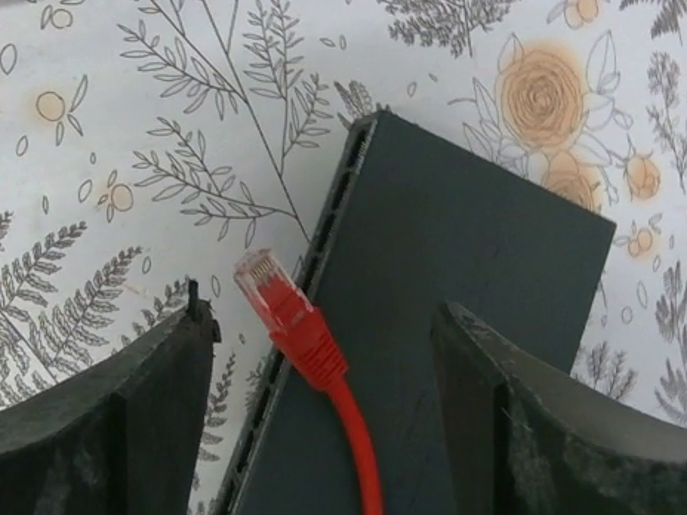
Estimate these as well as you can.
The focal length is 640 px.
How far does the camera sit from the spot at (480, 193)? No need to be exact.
approx. 0.21 m

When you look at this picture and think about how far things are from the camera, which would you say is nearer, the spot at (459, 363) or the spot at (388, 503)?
the spot at (459, 363)

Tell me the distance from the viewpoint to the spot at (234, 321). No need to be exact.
approx. 0.21 m

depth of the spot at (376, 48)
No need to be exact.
approx. 0.22 m

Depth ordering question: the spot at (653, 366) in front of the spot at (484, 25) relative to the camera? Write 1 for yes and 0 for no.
0

